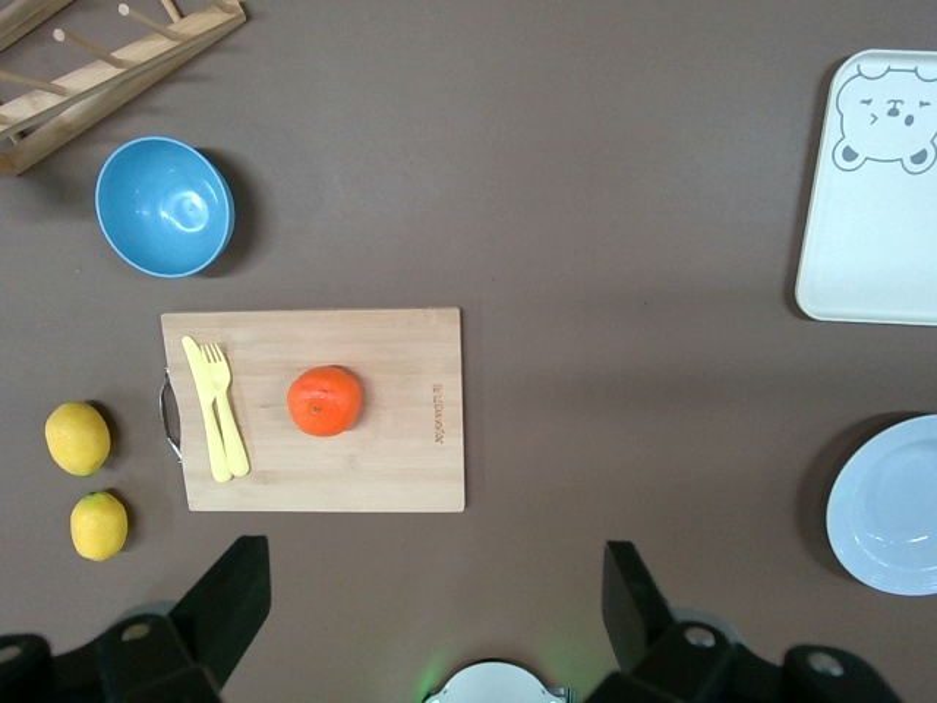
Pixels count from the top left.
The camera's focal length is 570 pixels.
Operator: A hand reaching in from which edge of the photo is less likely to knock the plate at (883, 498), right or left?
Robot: left
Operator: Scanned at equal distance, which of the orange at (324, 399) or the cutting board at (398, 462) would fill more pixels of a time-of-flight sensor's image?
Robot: the cutting board
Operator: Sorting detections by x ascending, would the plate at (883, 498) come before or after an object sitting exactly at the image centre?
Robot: after
